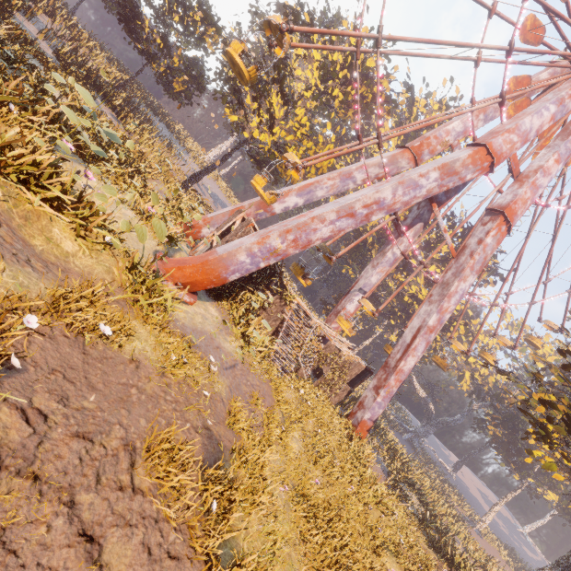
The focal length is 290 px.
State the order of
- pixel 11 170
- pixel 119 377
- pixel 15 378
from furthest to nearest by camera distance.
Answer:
pixel 11 170 > pixel 119 377 > pixel 15 378

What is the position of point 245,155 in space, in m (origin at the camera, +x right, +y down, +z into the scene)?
(-9.47, -31.06, 70.52)

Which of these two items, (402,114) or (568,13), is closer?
(568,13)

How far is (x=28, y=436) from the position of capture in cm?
359

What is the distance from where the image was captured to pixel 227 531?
514cm

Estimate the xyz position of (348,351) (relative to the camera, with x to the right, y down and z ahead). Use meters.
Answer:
(4.32, 4.49, 20.02)

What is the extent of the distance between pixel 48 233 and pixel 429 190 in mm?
14912

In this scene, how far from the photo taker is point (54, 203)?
7490 mm

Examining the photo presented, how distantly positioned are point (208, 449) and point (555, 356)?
2669 inches

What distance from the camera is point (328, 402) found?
19.4 m

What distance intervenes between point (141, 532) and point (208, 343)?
6966mm

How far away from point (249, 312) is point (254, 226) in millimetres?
4366

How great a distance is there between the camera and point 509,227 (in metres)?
17.0

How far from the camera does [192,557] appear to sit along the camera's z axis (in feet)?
13.4

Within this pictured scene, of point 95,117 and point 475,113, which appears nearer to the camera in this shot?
point 95,117

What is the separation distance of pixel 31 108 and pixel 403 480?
33003mm

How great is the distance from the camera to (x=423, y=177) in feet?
45.5

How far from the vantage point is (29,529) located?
3.09 meters

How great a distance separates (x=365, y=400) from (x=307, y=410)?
5958mm

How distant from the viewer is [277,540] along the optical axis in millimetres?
6151

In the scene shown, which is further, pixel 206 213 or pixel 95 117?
pixel 206 213

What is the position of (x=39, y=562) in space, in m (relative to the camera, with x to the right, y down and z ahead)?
(-2.50, 2.82, 3.00)

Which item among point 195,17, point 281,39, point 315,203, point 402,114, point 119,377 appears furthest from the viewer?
point 315,203
